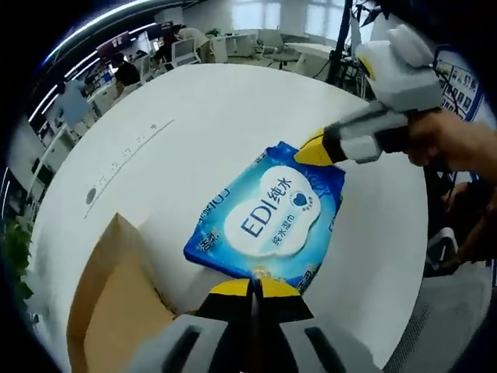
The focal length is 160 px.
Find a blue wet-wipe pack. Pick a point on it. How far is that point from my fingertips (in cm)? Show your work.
Where the fingertips would meet: pixel (252, 265), depth: about 12.4 cm
Blue wet-wipe pack: pixel (266, 227), depth: about 14.4 cm
Ahead = object depth - fingertip depth = 14.4 - 12.4 = 2.0 cm
Right of the fingertips: about 1.2 cm
Down from the fingertips: about -2.8 cm
Straight-line distance = sqrt(ahead^2 + right^2 + down^2) = sqrt(2.0^2 + 1.2^2 + (-2.8)^2) = 3.6 cm
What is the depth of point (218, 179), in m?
0.216
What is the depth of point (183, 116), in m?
0.302
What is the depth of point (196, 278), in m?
0.157
